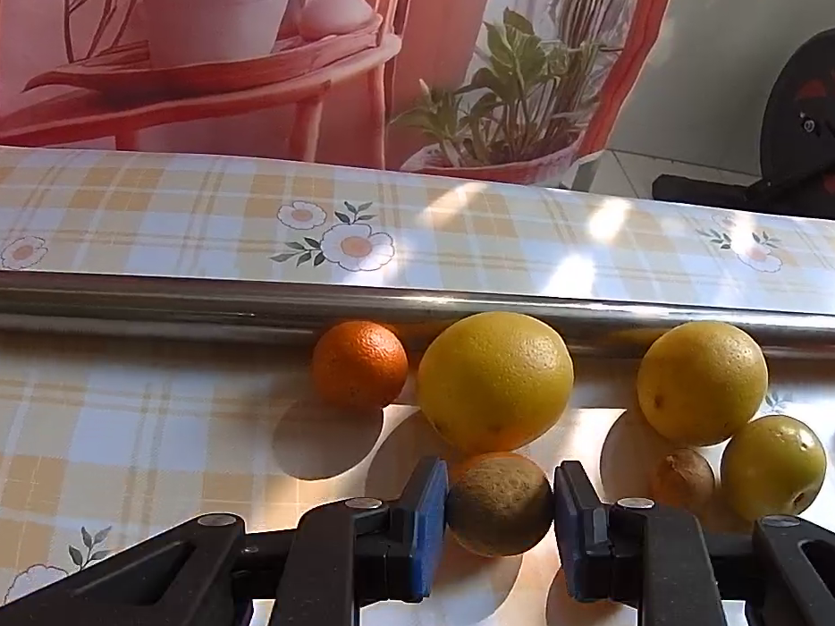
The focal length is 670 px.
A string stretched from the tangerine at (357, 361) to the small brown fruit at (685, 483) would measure 14 centimeters.
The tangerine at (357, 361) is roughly 4 centimeters across.
